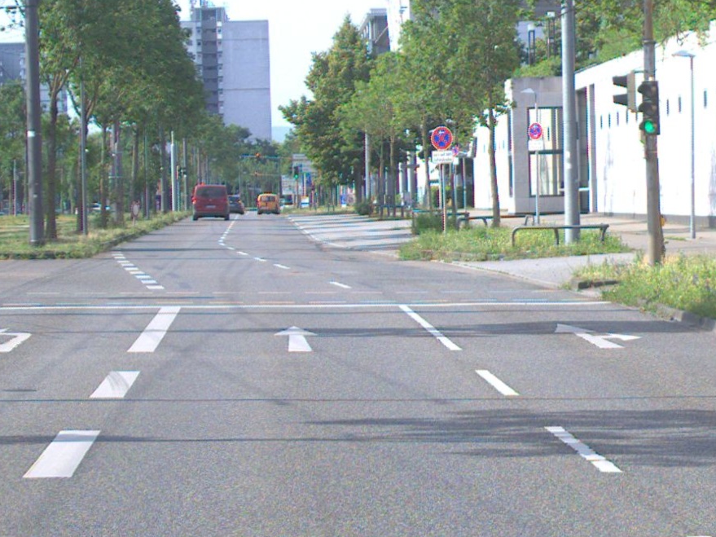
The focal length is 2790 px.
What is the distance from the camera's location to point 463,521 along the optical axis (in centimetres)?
1249

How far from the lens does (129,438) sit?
16.5 metres

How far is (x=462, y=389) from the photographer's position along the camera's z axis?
67.1 ft

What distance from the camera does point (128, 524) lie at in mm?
12466

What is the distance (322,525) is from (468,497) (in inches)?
50.1

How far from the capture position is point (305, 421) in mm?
17784

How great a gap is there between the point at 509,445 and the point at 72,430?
2.87m

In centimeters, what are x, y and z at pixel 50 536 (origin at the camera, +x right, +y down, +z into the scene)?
(-131, 114, 1200)

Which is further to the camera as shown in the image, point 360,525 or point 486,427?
point 486,427

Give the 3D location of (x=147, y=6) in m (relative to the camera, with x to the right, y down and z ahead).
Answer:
(-5.46, -6.79, 72.82)

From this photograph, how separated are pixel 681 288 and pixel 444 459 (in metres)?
20.1

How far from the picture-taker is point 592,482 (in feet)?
46.0

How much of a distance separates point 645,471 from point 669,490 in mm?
1147

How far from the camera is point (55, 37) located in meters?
65.1

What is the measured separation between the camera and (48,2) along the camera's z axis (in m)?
73.9

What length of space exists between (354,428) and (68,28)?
57.7 metres

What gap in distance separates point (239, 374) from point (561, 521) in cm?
983

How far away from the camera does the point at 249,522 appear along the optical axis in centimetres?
1242

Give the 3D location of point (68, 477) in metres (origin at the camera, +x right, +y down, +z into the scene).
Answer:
(-1.48, 1.07, 14.43)
